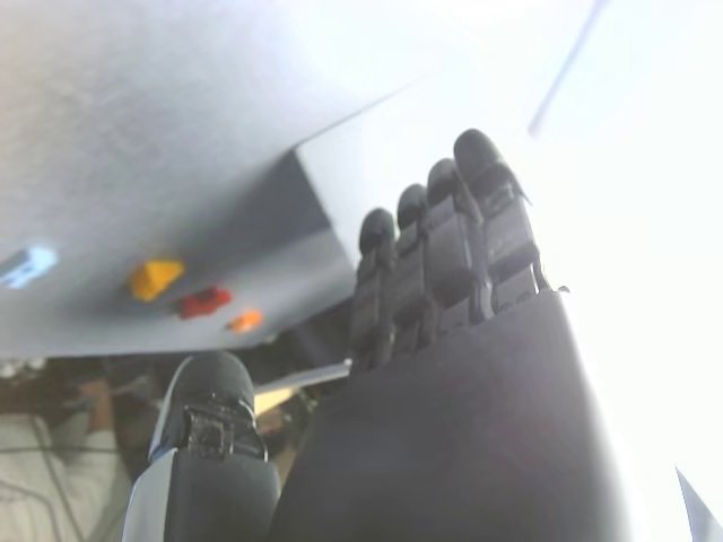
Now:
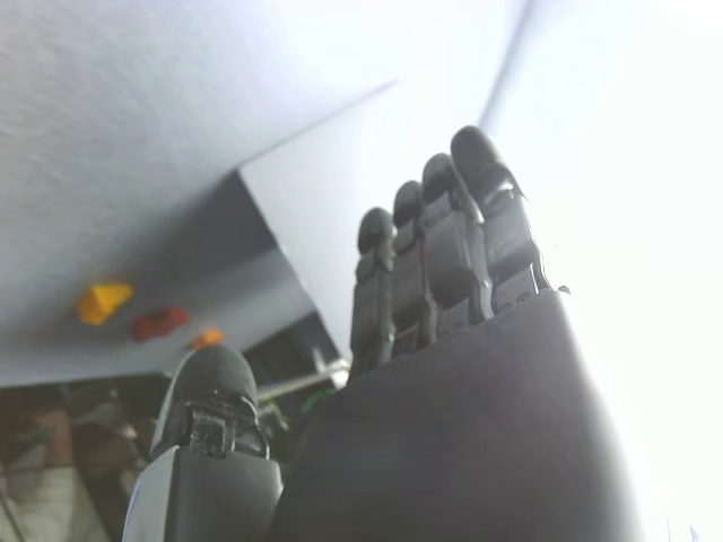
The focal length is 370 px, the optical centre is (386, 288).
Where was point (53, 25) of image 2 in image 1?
out of view
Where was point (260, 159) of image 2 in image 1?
[316, 139]
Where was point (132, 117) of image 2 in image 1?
[201, 91]
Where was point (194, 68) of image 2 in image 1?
[265, 40]
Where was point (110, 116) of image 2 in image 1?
[179, 89]
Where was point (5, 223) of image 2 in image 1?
[72, 195]
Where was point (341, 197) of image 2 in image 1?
[399, 179]
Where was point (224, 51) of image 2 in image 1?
[295, 22]
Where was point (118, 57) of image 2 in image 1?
[193, 26]
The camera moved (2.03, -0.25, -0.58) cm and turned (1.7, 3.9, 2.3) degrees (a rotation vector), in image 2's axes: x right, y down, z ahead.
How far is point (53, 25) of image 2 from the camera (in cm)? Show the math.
Same point in image 1: out of view, so can't triangulate
Depth ≈ 13.6 cm
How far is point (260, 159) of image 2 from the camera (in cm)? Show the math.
Same point in image 1: (316, 139)
Lens distortion: small
With the camera's turn undone = (316, 139) rotated by (-1.7, -3.9, -2.3) degrees = (285, 153)
Parallax in x = 285 − 260 = 25 px
Pixels from centre = 285 − 386 = -101 px
Depth = (focal length × move right − pixels from centre × move ahead) / parallax = (370 × 2.03 − (-101) × (-0.58)) / 25 = (751.1 − 58.58) / 25 = 692.52 / 25 = 27.7 cm
